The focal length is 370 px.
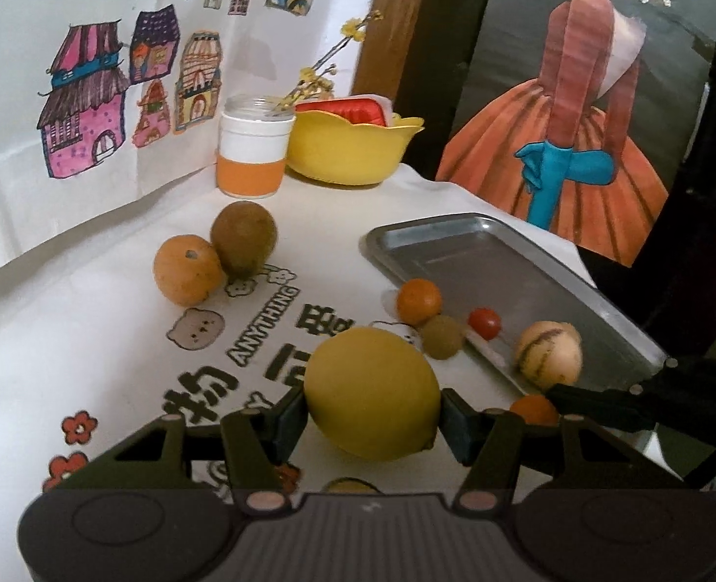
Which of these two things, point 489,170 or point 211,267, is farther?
point 489,170

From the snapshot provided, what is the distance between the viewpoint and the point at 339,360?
14.0 centimetres

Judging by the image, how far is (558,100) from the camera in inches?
25.16

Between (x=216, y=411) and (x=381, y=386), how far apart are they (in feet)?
0.31

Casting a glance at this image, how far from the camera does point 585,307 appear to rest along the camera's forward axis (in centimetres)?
32.9

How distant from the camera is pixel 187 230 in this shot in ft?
1.00

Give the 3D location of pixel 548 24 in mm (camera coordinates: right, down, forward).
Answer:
(405, -592, 549)

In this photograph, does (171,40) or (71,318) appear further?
(171,40)

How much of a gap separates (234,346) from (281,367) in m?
0.03

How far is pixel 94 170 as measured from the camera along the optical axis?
20.9cm

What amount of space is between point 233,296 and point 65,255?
14.8cm

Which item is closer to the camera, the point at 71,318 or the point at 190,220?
the point at 71,318

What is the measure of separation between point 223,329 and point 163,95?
0.21m

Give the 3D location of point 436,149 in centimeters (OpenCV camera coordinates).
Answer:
(17.7, -33.0, 77.9)

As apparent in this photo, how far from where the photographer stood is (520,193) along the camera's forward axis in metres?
0.78

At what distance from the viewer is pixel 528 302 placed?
319mm

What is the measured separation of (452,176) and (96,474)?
0.86 meters

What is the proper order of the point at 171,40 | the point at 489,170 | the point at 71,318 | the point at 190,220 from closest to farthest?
the point at 71,318 → the point at 171,40 → the point at 190,220 → the point at 489,170

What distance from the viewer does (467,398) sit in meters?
0.21

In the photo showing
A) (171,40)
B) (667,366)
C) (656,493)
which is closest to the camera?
(656,493)

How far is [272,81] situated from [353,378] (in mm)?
452

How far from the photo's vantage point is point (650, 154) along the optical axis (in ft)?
2.04

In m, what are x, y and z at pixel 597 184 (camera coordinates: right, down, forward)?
(0.574, -0.266, 0.710)
